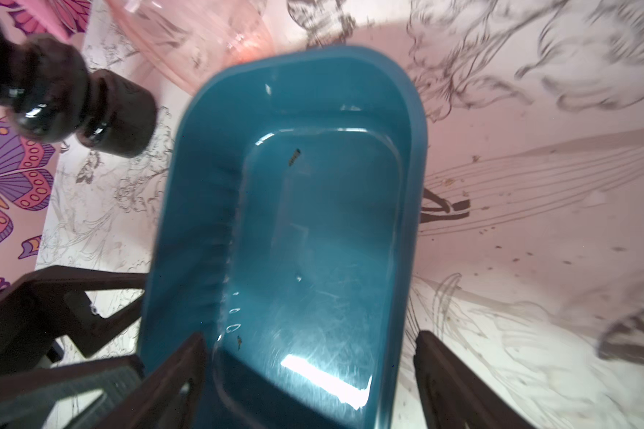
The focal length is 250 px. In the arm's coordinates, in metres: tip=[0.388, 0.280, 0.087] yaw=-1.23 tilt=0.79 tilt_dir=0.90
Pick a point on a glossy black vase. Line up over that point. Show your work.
Glossy black vase: at (31, 77)
Spot straight below the gripper: (365, 309)
Gap right in the picture: about -0.273 m
Gap up in the picture: about 0.179 m
Picture right, in the arm's axes = (cos(yaw), sin(yaw)) = (cos(-1.23), sin(-1.23)) = (0.334, -0.942)
Picture up, in the arm's axes = (-sin(yaw), cos(yaw)) = (0.942, 0.334)
Move = gap right * picture right + gap up * picture up = -0.273 * (0.334, -0.942) + 0.179 * (0.942, 0.334) = (0.077, 0.317) m
Target = tip + move = (0.388, 0.280) + (0.077, 0.317) = (0.465, 0.597) m
Length of the move = sqrt(0.077^2 + 0.317^2) = 0.326 m
Lined up before the move (within 0.02 m)? 0.326 >= 0.02, so no
